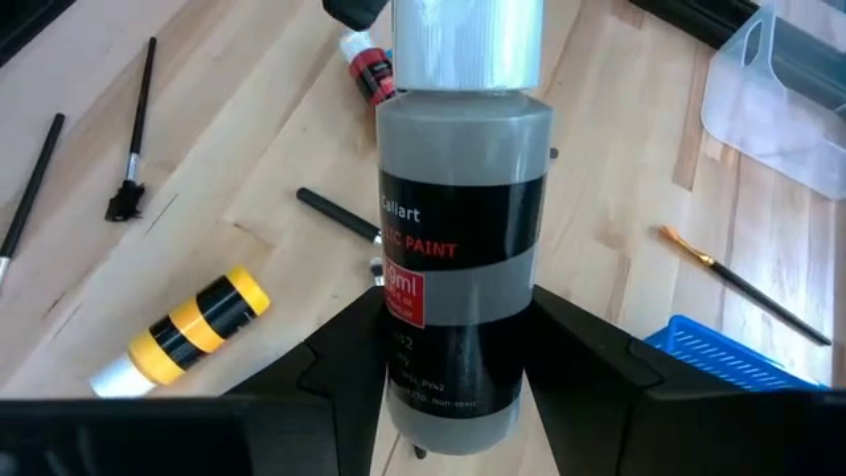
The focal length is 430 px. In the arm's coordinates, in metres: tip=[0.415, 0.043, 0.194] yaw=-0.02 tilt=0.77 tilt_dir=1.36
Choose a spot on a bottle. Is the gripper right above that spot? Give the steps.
Bottle: pixel (463, 130)
Going straight down, the gripper lands at: (463, 307)
Offset right in the image ≈ -0.012 m
Offset up in the image ≈ 0.018 m
Image right, in the arm's axes = (cos(yaw), sin(yaw)) = (cos(-0.02), sin(-0.02)) = (1.000, -0.020)
Image up, in the arm's axes = (-sin(yaw), cos(yaw)) = (0.020, 1.000)
Move = offset right × image right + offset up × image up = -0.012 × (1.000, -0.020) + 0.018 × (0.020, 1.000) = (-0.012, 0.018) m
New position = tip + move = (0.415, 0.043) + (-0.012, 0.018) = (0.403, 0.061) m
Length of the move = √((-0.012)² + 0.018²) = 0.022 m
Lined up (within 0.02 m)? 0.022 ≥ 0.02, so no
